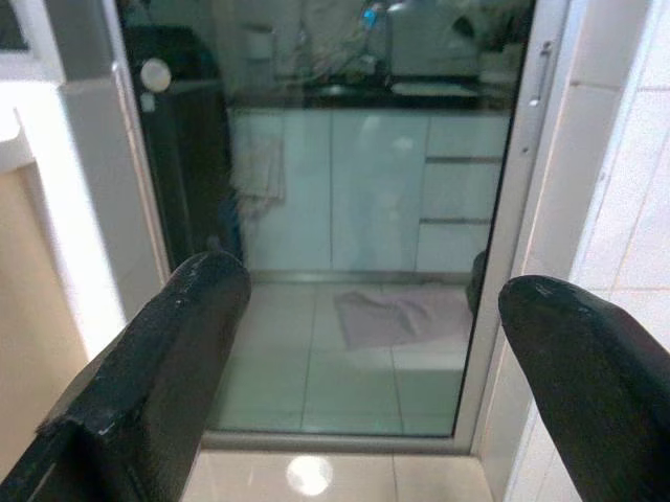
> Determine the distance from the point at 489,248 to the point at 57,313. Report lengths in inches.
Estimated: 27.3 inches.
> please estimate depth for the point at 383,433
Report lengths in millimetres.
I'd say 1034 millimetres.
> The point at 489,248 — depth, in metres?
Close to 0.773 metres.
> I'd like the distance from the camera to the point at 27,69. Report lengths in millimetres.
Looks like 483 millimetres.
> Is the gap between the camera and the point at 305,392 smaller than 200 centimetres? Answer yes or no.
yes
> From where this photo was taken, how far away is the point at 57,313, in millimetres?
The depth is 585 millimetres.
